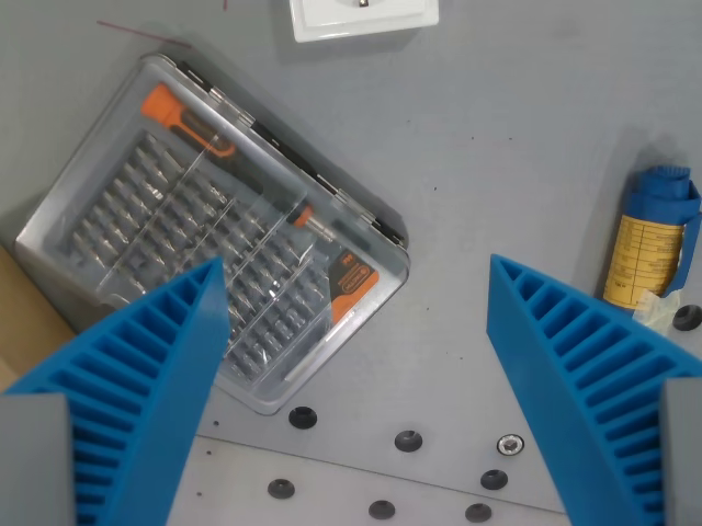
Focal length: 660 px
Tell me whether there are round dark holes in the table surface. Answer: Yes, there are.
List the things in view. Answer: A clear case of screwdriver bits, a blue item with a yellow label, part of a white fixture, a brown object at the left edge, and blue ribbed gripper fingers over a grey table with holes.
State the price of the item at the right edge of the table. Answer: Can't tell from the photo.
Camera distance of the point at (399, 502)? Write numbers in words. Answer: forty-five centimetres
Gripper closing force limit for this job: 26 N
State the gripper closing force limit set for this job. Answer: The gripper closing force limit is 26 N.
